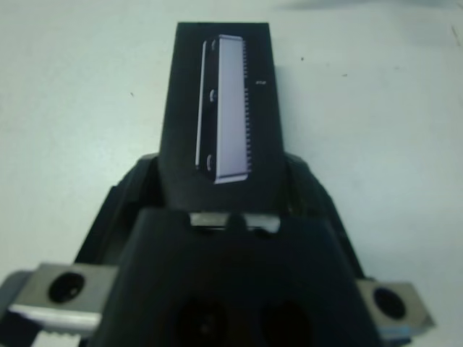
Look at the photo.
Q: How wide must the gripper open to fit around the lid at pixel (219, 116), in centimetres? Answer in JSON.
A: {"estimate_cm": 5.5}
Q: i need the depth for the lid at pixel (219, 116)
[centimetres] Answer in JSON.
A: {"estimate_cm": 10.2}
